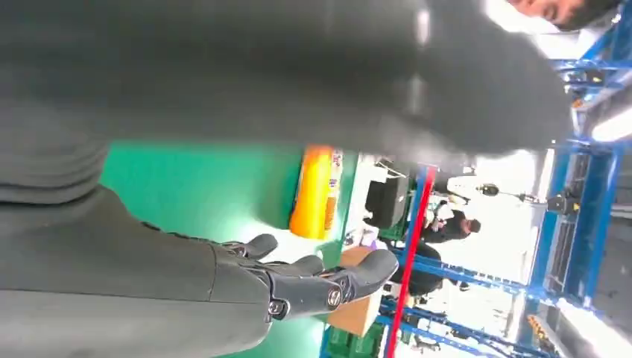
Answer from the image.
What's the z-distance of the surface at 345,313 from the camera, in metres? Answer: roughly 0.935 metres
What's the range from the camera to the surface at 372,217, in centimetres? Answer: roughly 107.9 centimetres
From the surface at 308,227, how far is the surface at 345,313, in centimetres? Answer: roughly 47.1 centimetres
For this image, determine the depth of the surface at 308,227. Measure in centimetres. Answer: roughly 58.7 centimetres
